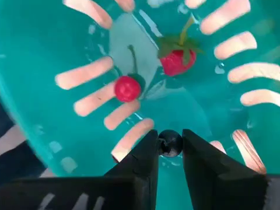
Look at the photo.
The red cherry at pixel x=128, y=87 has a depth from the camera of 0.18 m.
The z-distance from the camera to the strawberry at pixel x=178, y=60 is 0.15 m.
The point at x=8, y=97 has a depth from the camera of 0.12 m.
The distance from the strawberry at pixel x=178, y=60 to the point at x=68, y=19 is 0.09 m.
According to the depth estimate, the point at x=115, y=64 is 0.20 m from the camera.
